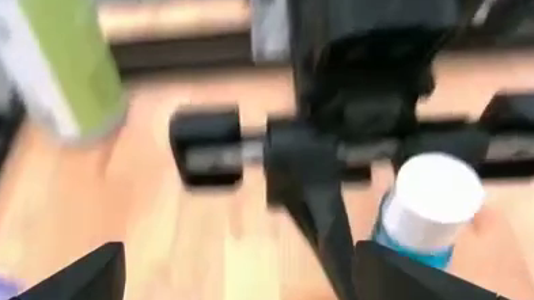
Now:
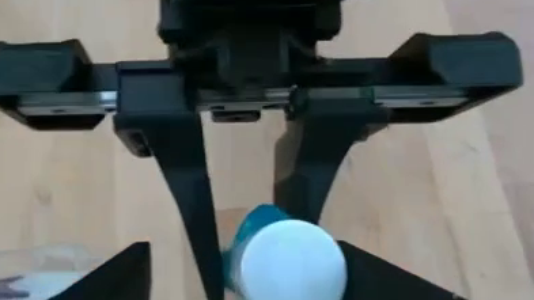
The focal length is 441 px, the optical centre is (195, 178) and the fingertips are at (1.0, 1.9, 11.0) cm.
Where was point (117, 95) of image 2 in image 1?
[265, 143]
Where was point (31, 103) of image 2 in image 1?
[197, 156]
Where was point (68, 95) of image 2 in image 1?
[227, 147]
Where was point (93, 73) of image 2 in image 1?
[241, 135]
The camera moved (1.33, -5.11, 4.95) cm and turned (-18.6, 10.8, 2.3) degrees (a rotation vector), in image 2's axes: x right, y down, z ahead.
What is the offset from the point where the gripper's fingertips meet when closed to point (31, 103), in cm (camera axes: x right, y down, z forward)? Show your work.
In image 1: (197, 156)
Lens distortion: small
With the camera's turn undone = (197, 156) rotated by (18.6, -10.8, -2.3) degrees = (105, 4)
Disparity in y = 4 - 103 = -99 px
Pixels from centre = 4 - 178 = -174 px
Depth = (focal length × move down - pixels from centre × move ahead) / disparity = (441 × (-5.11) - (-174) × 4.95) / (-99) = (-2253.51 - (-861.3)) / (-99) = -1392.21 / (-99) = 14.1 cm
Right of the camera = (x - centre x) × depth / focal length = (31 - 195) × 14.1 / 441 = -5.2 cm
Down from the camera = (y - centre y) × depth / focal length = (103 - 178) × 14.1 / 441 = -2.4 cm
From the fingertips = (right, down, depth) - fingertips = (-5.2, -2.4, 14.1) - (1.0, 1.9, 11.0) = (-6.2, -4.3, 3.1) cm
Is that point where the fingertips would close? no
